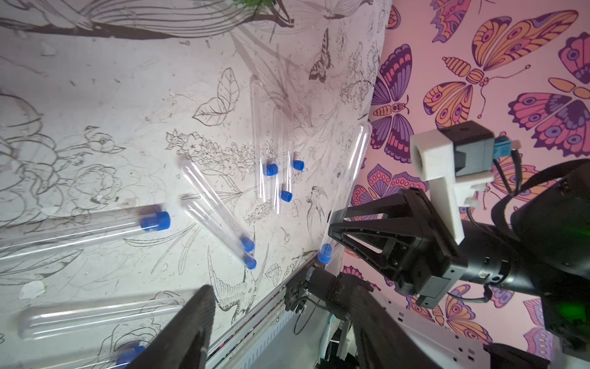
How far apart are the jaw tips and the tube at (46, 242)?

~6.5 inches

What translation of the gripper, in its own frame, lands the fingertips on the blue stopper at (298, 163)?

right 0.9 inches, down 1.8 inches, forward 10.3 inches

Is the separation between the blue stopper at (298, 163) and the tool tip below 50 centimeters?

yes

